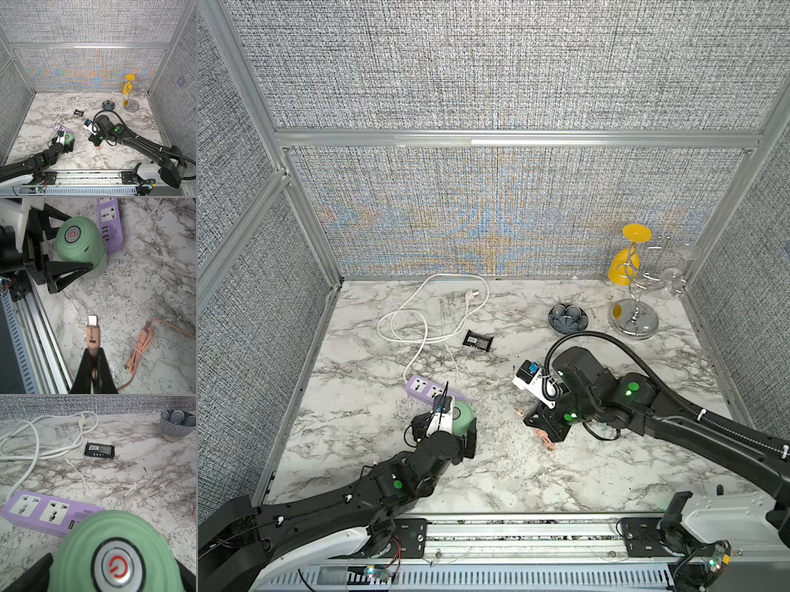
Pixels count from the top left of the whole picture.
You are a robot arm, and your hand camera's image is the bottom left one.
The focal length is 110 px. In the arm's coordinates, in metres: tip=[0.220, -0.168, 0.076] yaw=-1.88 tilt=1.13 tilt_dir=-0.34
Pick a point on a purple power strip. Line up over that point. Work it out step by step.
Purple power strip: pixel (40, 511)
Where the gripper would land: (105, 557)
Offset right in the picture ~ -0.093 m
Offset up in the picture ~ 0.063 m
Picture right, in the arm's axes = (cos(yaw), sin(yaw)) = (cos(-1.88), sin(-1.88)) = (-0.304, -0.953)
Picture up, in the arm's axes = (-sin(yaw), cos(yaw)) = (0.953, -0.304)
Move = offset right * picture right + offset up * picture up = -0.093 * (-0.304, -0.953) + 0.063 * (0.953, -0.304) = (0.088, 0.069) m
New position = tip + move = (0.220, -0.168) + (0.088, 0.069) = (0.308, -0.099) m
Distance to move = sqrt(0.088**2 + 0.069**2) = 0.112 m
Lined up to begin with (within 0.02 m)? 0.112 >= 0.02, so no
